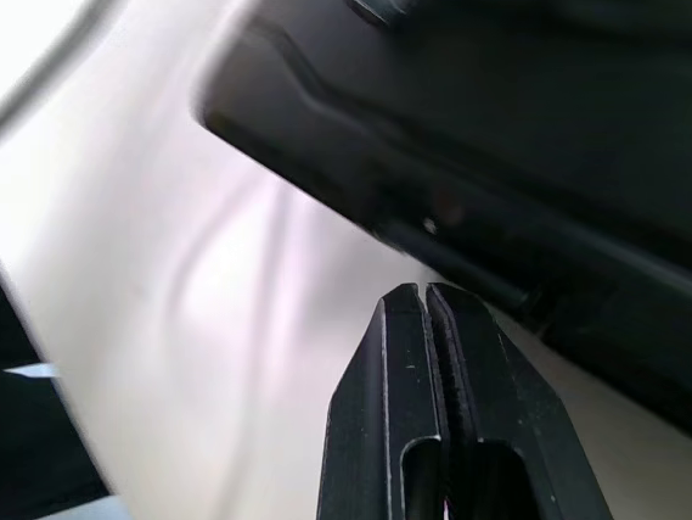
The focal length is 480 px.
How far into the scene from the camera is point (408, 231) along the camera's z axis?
84 mm

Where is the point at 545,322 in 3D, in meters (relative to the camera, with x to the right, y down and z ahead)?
(0.031, 0.010, 0.073)

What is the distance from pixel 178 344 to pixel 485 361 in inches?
4.87

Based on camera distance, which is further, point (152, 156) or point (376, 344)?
point (152, 156)

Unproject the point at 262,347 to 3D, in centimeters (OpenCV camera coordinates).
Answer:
(-2.5, 2.7, 14.5)

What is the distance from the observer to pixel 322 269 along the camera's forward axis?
0.452 feet

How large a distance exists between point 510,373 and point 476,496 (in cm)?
1.7

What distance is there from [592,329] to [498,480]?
0.03 m

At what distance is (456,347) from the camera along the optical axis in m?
0.07

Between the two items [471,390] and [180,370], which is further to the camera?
[180,370]

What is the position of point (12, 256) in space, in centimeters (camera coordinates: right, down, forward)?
(-16.2, -0.2, 23.4)

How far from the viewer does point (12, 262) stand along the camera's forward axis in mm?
233

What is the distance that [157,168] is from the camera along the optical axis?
0.627ft

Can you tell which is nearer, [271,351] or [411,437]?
[411,437]

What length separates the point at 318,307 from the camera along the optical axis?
0.450 ft

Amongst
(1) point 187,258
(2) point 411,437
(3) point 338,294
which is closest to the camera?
(2) point 411,437

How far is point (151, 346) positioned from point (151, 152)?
0.257ft

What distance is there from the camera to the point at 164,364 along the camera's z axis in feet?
0.54

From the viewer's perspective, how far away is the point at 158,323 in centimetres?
17.1

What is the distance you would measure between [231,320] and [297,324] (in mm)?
26

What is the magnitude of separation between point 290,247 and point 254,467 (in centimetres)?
6.4

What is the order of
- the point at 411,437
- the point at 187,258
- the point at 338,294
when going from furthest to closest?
the point at 187,258 → the point at 338,294 → the point at 411,437

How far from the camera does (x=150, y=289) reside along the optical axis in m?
0.18
